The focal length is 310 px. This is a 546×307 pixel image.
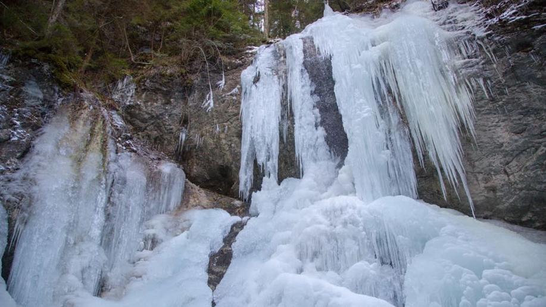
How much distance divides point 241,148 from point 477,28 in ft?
14.4

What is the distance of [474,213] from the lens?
4344 millimetres

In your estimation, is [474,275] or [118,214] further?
[118,214]

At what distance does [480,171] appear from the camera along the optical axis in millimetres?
4312

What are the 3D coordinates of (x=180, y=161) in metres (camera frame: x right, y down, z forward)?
(-1.93, 0.17, 6.45)

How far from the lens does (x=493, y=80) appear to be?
4465 mm

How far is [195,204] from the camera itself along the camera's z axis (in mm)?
5949

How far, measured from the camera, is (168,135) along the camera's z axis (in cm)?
658

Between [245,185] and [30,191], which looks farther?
[245,185]

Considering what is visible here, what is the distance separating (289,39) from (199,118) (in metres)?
2.52

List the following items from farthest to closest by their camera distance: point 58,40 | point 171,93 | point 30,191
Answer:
point 171,93
point 58,40
point 30,191

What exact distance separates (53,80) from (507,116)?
7.17 metres

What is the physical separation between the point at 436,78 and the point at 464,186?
1.63m

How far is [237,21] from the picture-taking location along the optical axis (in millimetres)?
7480

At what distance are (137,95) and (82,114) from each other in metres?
1.50

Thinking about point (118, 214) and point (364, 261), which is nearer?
point (364, 261)

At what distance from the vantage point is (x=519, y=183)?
4094 mm

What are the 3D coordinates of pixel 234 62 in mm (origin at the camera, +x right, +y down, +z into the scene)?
(-874, -2056, 7027)

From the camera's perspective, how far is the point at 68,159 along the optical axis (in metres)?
4.88

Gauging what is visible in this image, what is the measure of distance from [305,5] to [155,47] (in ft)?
17.3

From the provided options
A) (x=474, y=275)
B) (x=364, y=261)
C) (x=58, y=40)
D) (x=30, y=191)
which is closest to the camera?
(x=474, y=275)

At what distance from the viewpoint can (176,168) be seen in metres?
6.13

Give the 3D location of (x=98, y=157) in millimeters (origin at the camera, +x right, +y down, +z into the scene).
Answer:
(-2927, 70, 5223)
